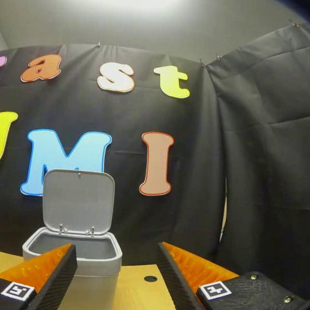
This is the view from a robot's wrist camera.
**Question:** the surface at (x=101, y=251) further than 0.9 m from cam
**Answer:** Nope.

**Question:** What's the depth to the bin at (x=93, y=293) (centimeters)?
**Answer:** 22.5 cm.

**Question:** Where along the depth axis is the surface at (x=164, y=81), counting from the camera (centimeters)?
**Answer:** 86.6 cm.

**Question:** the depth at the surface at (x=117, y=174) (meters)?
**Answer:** 0.671 m.

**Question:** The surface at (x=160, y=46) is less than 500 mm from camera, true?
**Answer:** Nope.

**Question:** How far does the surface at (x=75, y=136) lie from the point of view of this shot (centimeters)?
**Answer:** 63.7 cm.

